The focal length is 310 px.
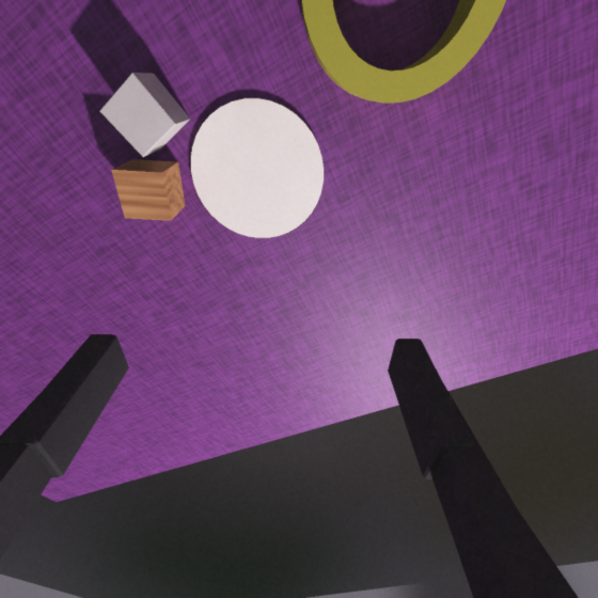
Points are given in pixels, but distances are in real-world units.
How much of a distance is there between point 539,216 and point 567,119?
6.9 centimetres

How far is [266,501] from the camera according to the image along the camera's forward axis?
2.099 meters

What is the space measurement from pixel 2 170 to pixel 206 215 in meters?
0.151

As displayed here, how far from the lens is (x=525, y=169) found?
0.753ft

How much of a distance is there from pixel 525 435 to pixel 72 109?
213.8 centimetres

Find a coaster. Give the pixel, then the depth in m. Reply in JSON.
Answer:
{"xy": [256, 168], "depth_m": 0.226}

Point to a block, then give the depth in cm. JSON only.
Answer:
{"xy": [144, 112], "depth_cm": 18.3}

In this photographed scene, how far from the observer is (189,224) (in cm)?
25.5

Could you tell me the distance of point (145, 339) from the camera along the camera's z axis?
32.9cm

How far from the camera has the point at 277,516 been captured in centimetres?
224.2

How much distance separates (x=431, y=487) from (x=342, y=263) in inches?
88.79

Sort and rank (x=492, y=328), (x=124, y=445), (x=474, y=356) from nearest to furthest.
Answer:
(x=492, y=328), (x=474, y=356), (x=124, y=445)

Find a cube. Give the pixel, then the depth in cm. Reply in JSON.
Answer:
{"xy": [150, 189], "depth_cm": 20.7}

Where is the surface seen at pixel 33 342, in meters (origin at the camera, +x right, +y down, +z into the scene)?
(-0.286, 0.047, 0.332)

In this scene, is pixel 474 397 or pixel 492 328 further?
pixel 474 397

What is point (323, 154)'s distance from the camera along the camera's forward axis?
224mm

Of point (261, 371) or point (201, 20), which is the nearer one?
point (201, 20)

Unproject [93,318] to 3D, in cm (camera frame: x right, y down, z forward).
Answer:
(-20.9, 2.0, 31.3)

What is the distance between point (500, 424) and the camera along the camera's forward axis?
62.03 inches

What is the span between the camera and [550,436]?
5.366ft
